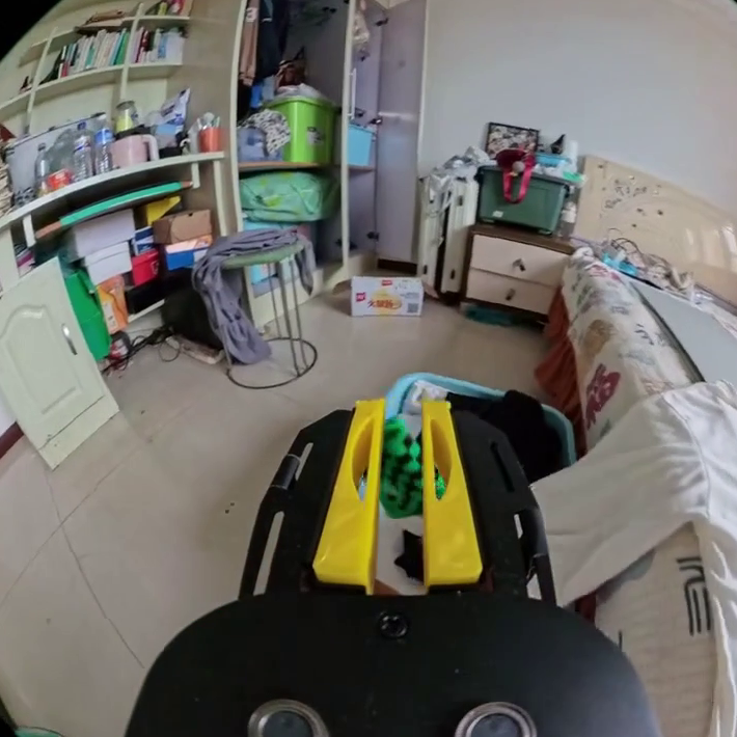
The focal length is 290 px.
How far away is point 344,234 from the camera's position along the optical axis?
2.268 m

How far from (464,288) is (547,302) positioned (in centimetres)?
65.8

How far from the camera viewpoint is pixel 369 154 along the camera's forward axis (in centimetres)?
258.9

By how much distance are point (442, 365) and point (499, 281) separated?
88.7 centimetres

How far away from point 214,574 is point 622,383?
4.123 feet

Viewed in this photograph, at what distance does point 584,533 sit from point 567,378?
0.846 metres

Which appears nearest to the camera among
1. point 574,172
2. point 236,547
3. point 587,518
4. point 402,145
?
point 587,518

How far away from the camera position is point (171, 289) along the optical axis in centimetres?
180.3

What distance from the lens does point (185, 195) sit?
1683 millimetres

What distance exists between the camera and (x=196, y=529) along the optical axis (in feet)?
2.742

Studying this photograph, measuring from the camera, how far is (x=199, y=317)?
5.619 feet

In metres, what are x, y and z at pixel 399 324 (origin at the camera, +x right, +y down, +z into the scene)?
(0.223, -0.327, 2.128)

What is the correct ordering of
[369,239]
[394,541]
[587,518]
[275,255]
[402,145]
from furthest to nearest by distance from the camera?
[369,239] → [402,145] → [275,255] → [394,541] → [587,518]

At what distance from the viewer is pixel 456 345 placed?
1.866 meters

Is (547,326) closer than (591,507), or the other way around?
(591,507)

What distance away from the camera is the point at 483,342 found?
1899 millimetres

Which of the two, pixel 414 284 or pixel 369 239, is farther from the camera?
pixel 369 239

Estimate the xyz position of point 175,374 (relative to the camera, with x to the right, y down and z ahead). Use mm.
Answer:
(-1255, 13, 1677)

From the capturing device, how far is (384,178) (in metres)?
2.708

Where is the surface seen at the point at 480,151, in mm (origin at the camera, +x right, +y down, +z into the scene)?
(804, -1705, 1799)

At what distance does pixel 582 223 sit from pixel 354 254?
2.219 m

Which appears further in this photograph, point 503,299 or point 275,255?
point 503,299

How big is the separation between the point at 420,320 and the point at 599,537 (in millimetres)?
1984
